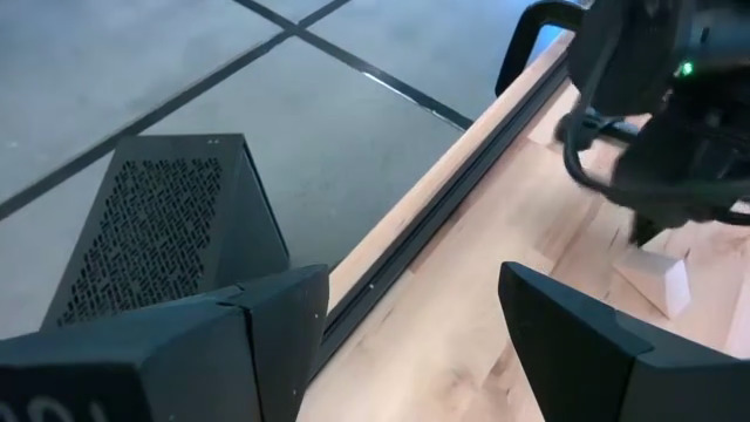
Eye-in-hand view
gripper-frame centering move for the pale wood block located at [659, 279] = right by 226 mm and down by 104 mm
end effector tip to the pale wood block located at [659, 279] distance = 309 mm
